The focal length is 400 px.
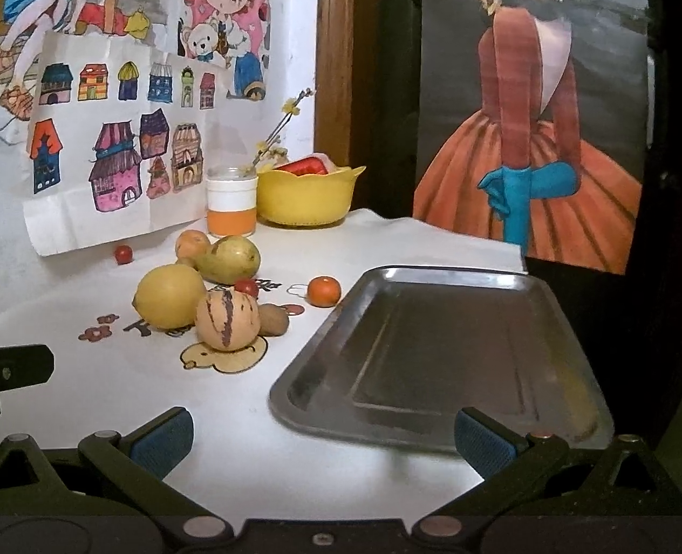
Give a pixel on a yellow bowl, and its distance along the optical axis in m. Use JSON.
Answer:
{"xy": [305, 195], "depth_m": 0.638}

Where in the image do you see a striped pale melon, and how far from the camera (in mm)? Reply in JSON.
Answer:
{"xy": [228, 319], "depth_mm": 272}

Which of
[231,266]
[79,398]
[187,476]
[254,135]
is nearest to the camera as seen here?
[187,476]

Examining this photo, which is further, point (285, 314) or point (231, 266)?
point (231, 266)

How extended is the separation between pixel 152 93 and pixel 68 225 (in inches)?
8.21

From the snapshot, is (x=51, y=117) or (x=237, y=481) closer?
(x=237, y=481)

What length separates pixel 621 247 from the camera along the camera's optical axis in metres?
0.857

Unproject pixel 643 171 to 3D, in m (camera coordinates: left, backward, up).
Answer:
(-0.757, -0.779, 0.282)

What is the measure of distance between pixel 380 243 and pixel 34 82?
1.717 ft

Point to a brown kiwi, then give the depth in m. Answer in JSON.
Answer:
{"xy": [275, 319], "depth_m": 0.316}

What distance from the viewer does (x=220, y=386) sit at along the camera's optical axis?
25.0 centimetres

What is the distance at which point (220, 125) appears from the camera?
62.3 cm

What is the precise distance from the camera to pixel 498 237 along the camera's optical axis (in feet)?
3.152

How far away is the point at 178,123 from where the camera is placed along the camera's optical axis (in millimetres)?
523

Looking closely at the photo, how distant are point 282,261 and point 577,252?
0.779 meters

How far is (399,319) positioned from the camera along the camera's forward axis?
35.8 centimetres

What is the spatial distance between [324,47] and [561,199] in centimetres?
64.8

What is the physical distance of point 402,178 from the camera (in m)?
0.992

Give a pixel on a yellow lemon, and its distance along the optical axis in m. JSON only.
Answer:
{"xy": [169, 296], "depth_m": 0.301}

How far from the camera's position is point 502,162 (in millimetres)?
901

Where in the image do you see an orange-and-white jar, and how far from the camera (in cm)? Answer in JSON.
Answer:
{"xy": [232, 206], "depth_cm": 59.5}

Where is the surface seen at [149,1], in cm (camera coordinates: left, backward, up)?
(25.0, -40.9, 38.3)

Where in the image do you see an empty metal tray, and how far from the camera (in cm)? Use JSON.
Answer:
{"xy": [432, 351], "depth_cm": 30.3}
